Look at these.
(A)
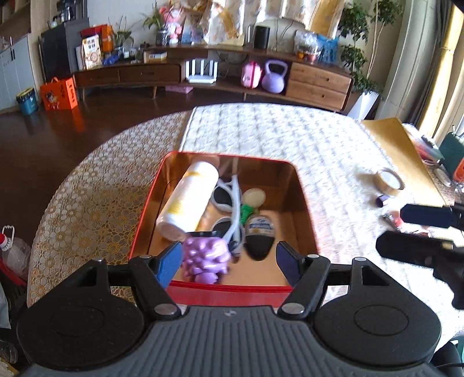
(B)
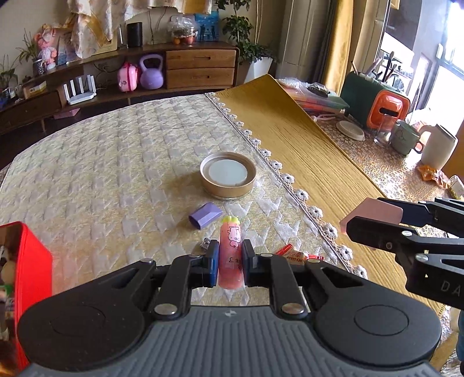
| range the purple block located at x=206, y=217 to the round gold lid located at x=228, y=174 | 2.9 in |
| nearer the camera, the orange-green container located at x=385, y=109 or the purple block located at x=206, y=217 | the purple block |
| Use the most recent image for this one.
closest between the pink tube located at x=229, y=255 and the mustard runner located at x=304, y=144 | the pink tube |
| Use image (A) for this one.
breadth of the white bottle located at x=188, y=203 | 1.7 in |
